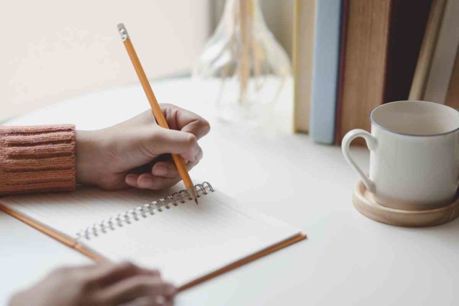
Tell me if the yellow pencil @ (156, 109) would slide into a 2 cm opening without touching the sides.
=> yes
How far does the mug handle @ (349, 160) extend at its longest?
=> I'd guess 5.6 cm.
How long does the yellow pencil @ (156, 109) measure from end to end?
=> close to 17.6 cm
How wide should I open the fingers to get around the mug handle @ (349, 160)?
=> Close to 2.8 cm.
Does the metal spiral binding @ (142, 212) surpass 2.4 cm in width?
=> no
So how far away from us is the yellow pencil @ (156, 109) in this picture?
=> 79.7 cm.
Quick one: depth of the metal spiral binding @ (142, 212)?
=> Depth: 74.2 cm.
